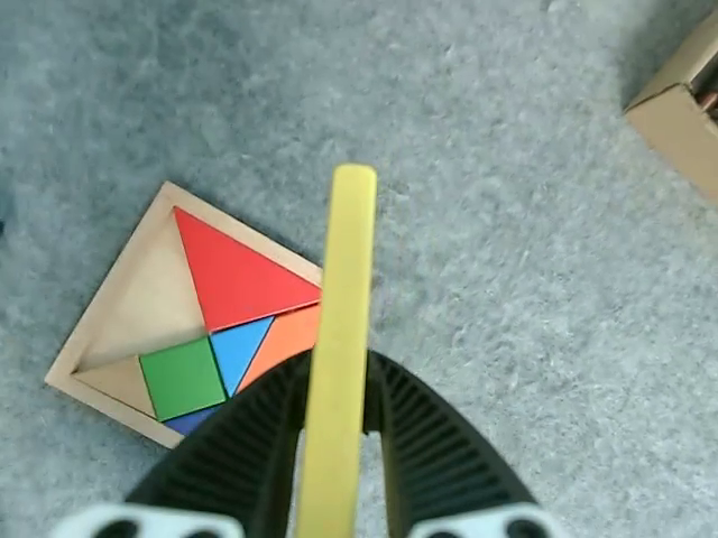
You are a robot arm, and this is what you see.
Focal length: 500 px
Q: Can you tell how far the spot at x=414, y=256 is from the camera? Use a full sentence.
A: The spot at x=414, y=256 is at a depth of 11.5 inches.
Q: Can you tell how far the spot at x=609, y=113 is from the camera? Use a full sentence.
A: The spot at x=609, y=113 is at a depth of 12.1 inches.
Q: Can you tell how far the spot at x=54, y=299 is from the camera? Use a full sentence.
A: The spot at x=54, y=299 is at a depth of 10.5 inches.
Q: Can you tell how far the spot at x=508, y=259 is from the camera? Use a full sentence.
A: The spot at x=508, y=259 is at a depth of 11.7 inches.
